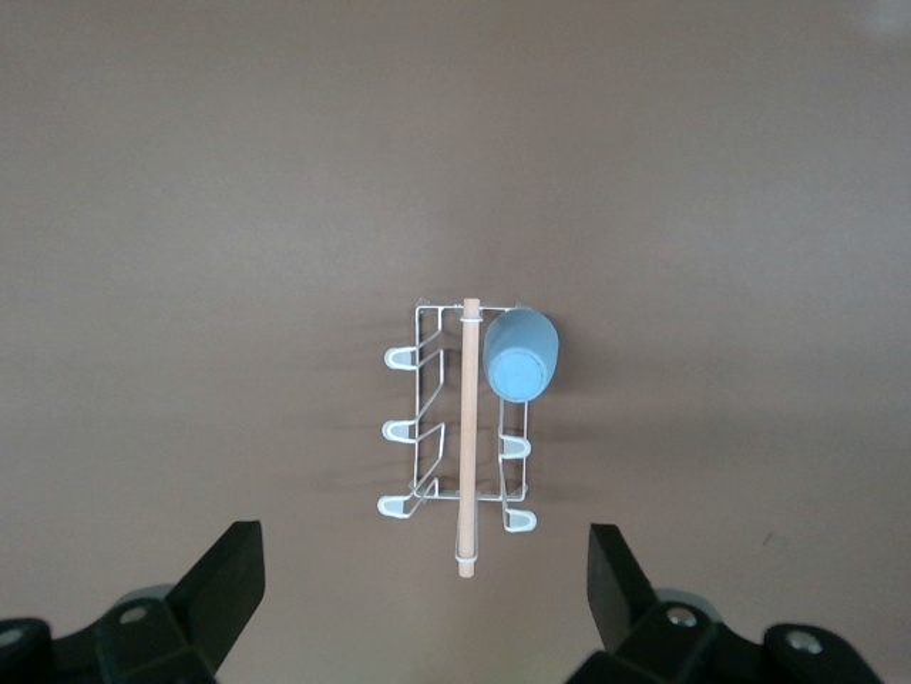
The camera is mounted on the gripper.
Q1. What move in the gripper's own frame would carry the fingertips to the light blue cup at column 520, row 341? In m, please.
A1. Right 0.064 m, then up 0.039 m, then forward 0.341 m.

